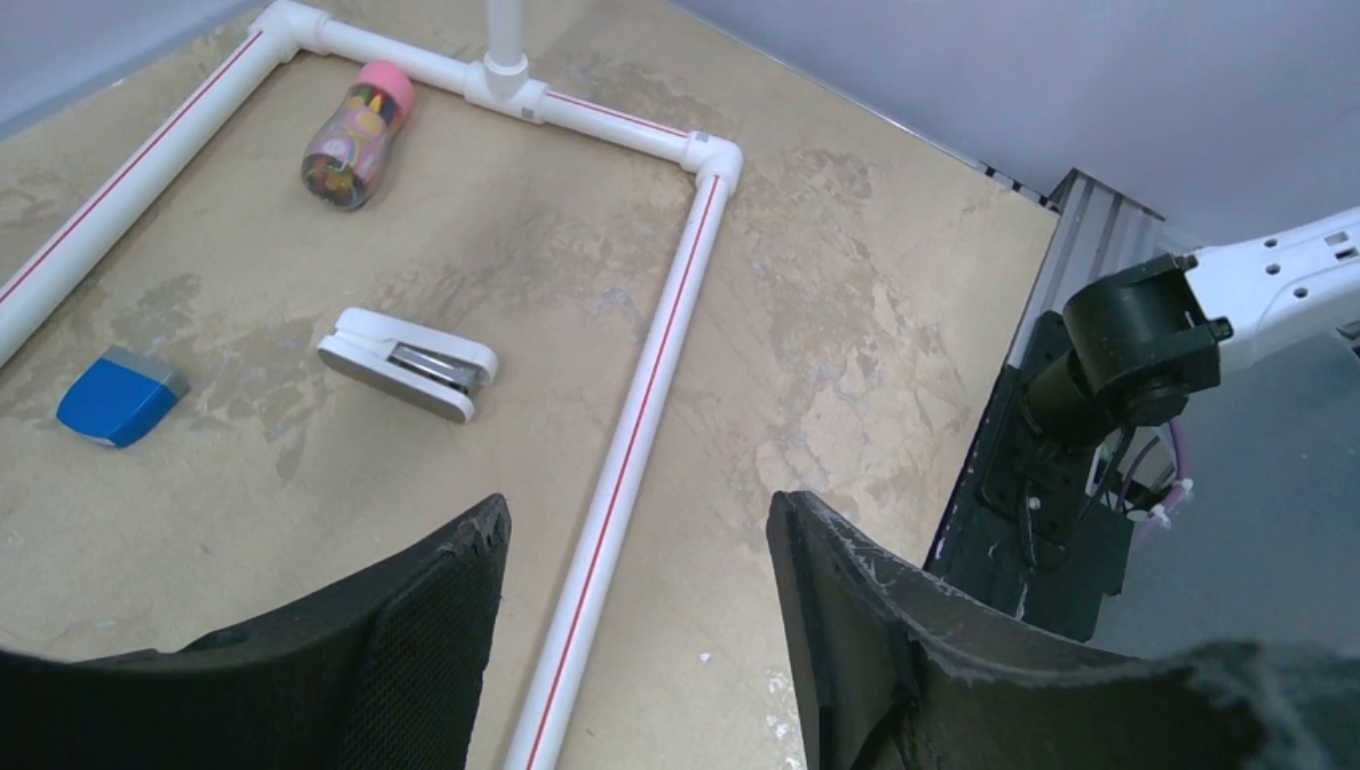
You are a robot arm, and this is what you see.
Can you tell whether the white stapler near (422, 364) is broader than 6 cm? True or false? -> False.
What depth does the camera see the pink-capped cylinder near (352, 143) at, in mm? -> Around 478 mm.
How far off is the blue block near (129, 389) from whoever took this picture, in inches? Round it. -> Around 15 in.
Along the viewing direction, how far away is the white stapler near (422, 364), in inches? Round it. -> Around 17 in.
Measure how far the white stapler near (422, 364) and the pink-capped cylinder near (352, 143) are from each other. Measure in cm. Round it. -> Around 18 cm.
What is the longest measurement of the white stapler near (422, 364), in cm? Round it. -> Around 9 cm.
